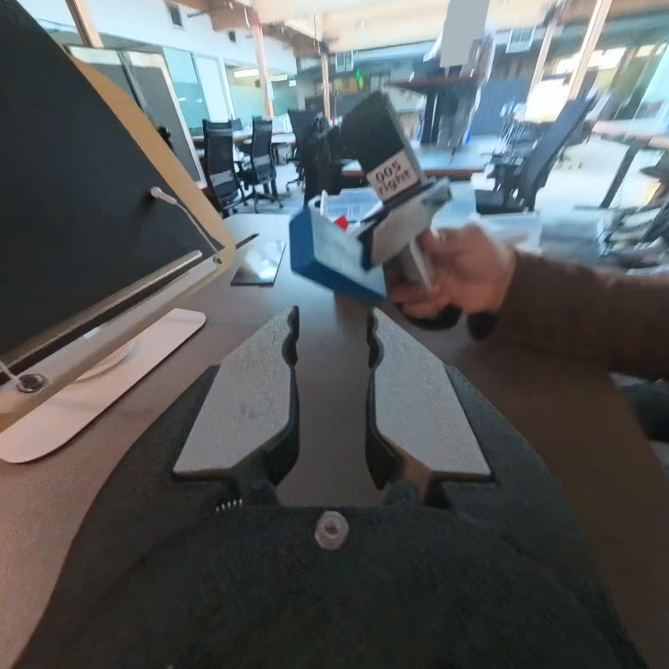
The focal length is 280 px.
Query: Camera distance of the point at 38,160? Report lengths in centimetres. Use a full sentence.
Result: The camera is separated from the point at 38,160 by 22.1 cm.
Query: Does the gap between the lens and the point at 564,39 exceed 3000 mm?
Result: Yes
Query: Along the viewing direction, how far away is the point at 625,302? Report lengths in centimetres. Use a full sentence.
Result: The point at 625,302 appears at a camera distance of 25.0 cm.
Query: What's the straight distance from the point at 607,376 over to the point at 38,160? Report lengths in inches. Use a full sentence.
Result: Going straight from the point at 607,376 to the point at 38,160 covers 20.7 in.
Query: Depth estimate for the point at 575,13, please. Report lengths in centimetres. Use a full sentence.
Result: The range from the camera to the point at 575,13 is 443.5 cm.
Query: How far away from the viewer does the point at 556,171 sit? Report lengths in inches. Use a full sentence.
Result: The range from the camera to the point at 556,171 is 182.9 in.
